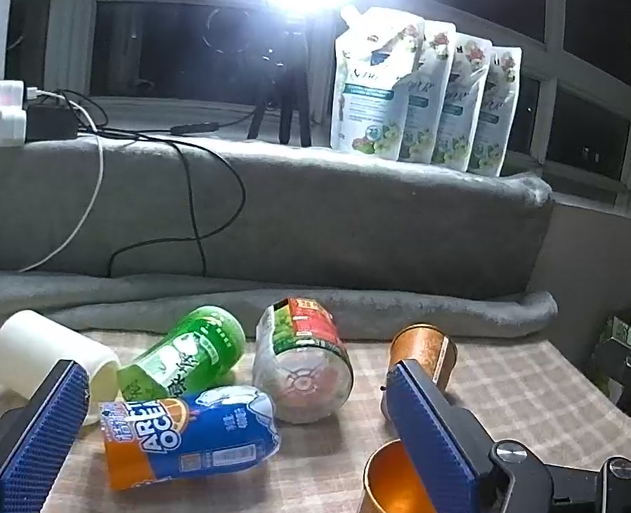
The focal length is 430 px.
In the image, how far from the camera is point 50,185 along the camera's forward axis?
395 mm

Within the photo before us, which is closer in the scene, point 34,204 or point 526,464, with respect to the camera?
point 526,464

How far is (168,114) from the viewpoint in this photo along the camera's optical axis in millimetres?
1092

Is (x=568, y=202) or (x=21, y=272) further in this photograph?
(x=568, y=202)

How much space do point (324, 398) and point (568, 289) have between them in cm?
53.2

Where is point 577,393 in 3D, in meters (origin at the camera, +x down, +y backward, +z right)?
(0.167, -0.450, 0.334)

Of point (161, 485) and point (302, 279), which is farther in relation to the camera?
point (302, 279)

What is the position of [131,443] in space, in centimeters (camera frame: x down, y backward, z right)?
(11.8, -23.4, -11.0)

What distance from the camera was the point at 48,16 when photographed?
830 millimetres

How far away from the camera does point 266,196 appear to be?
463mm

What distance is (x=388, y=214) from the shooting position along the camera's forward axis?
1.670ft

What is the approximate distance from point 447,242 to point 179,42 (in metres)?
0.944

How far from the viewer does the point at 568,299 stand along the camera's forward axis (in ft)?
2.170

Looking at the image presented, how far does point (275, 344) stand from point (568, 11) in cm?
171.6

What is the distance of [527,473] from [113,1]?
1291 mm

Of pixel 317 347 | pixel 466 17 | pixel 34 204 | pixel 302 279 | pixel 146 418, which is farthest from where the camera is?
pixel 466 17

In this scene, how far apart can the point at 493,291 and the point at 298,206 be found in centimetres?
32.7

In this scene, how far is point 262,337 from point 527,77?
148.0 centimetres

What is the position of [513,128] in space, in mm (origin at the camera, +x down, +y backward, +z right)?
(-455, -1424, 743)

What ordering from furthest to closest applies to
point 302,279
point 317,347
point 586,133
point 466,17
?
point 586,133, point 466,17, point 302,279, point 317,347

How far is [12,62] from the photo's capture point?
2.414 ft

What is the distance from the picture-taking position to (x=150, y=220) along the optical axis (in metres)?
0.438

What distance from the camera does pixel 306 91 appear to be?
53.0cm
